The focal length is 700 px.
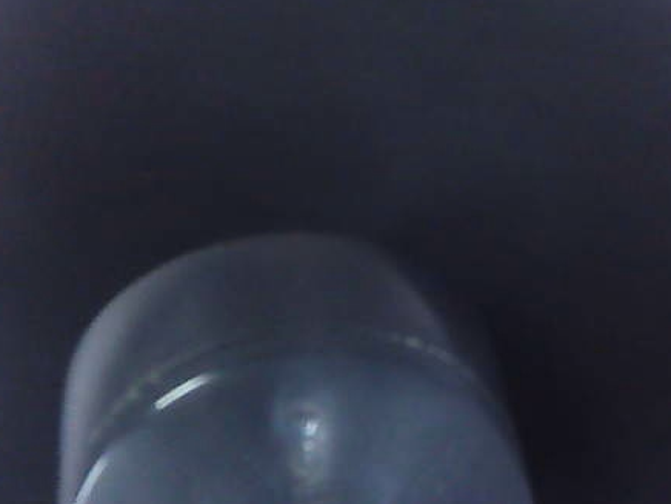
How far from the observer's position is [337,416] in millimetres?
73

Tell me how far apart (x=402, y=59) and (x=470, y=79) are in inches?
0.44

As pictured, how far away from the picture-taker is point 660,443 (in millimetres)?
110

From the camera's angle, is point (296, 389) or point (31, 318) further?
point (31, 318)

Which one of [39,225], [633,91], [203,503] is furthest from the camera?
[39,225]

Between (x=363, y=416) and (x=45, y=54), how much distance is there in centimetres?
8.6

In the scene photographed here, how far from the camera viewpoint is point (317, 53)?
113 mm

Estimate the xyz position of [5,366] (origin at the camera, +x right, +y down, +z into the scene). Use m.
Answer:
(-0.059, 0.021, 0.131)

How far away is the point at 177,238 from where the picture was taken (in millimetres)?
121

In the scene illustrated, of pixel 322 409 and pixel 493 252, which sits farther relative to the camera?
pixel 493 252

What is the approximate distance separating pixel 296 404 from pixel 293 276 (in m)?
0.026

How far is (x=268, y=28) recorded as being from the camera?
114 mm

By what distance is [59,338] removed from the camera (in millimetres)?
128

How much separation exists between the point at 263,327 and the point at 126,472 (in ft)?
0.067

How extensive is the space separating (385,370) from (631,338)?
0.054m

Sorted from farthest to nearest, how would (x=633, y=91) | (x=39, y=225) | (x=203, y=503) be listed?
(x=39, y=225)
(x=633, y=91)
(x=203, y=503)

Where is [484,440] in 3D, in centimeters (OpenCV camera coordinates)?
(1.7, 2.1, 7.7)

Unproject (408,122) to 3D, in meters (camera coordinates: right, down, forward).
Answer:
(0.012, -0.021, 0.112)

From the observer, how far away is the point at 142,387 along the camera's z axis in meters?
0.079

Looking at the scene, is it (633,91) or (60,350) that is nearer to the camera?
(633,91)

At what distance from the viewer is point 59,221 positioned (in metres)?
0.125

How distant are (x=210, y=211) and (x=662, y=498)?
0.089 m

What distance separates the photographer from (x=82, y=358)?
0.400 ft
